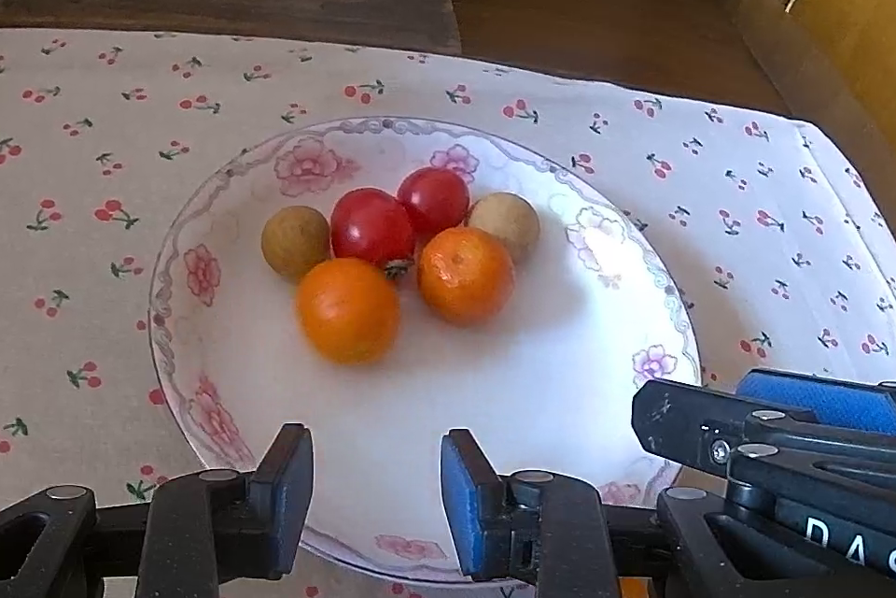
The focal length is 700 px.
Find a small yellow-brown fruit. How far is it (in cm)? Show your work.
Pixel: (294, 236)
Edge pixels: (267, 261), (325, 218)
Apparent size = √((325 − 267)² + (261 − 218)²) = 72 px
True size ≈ 2.6 cm
Distance from the camera = focal length × true size / apparent size = 700 × 2.6 / 72 = 25.3 cm
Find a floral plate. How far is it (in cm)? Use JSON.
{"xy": [595, 320], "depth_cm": 26.2}
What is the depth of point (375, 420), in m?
0.227
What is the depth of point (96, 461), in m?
0.203
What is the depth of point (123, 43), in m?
0.336
